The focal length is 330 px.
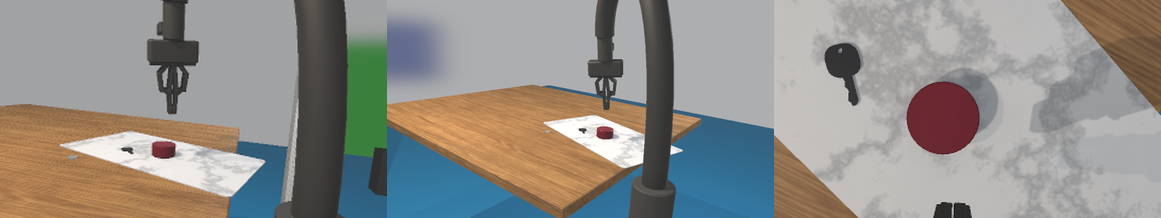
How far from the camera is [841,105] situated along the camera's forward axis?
0.26 m

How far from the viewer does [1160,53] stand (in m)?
0.29

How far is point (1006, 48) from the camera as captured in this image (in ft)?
0.89

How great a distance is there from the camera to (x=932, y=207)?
0.887 ft

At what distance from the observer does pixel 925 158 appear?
0.879 feet

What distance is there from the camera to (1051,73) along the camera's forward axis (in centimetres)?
27.7

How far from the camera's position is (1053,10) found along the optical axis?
274mm

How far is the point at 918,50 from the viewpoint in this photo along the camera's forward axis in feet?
0.86

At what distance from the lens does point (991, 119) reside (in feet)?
0.89
